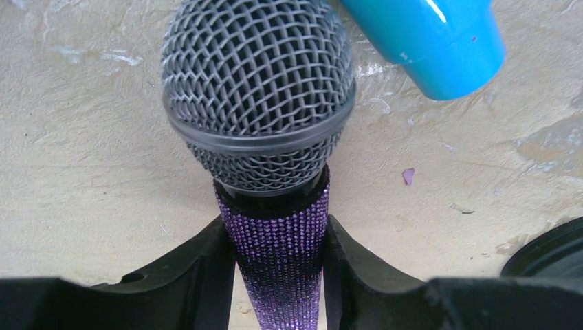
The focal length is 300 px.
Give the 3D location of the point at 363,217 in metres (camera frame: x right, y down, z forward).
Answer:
(0.036, 0.027, 0.158)

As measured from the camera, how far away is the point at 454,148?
0.129 metres

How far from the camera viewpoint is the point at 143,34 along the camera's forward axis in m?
0.095

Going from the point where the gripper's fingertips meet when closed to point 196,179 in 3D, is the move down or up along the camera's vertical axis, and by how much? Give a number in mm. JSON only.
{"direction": "up", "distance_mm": 19}

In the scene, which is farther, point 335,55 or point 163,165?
point 163,165

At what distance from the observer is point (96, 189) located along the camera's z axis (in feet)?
0.459

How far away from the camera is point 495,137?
0.412ft

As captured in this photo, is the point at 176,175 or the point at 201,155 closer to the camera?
the point at 201,155

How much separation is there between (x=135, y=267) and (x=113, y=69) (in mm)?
134

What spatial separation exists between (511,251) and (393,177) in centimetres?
11.2

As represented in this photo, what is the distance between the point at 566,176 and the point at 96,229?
0.243 meters

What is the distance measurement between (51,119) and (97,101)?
0.90 inches

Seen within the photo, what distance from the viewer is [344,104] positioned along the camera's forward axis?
0.244 ft

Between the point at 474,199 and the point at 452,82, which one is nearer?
the point at 452,82

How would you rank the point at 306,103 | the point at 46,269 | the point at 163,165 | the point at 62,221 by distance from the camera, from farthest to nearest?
the point at 46,269, the point at 62,221, the point at 163,165, the point at 306,103

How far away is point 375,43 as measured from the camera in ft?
0.260

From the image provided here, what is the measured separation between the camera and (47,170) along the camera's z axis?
13.1cm

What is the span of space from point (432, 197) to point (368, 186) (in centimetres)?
3.5

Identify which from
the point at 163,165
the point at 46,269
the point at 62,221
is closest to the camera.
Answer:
the point at 163,165

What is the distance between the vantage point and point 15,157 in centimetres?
12.6

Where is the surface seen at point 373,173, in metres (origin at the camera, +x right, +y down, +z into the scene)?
(0.036, 0.003, 0.137)

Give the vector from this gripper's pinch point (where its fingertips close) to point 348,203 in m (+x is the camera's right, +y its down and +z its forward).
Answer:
(0.035, -0.006, 0.002)

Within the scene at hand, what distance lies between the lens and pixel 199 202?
0.148m

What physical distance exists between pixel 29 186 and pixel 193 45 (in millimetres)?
133

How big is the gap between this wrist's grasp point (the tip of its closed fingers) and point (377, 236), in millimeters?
61

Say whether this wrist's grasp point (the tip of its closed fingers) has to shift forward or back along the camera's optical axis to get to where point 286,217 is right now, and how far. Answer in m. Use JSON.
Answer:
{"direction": "back", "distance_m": 0.055}

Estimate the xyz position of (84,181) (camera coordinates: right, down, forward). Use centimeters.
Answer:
(-9.8, 0.6, 13.6)
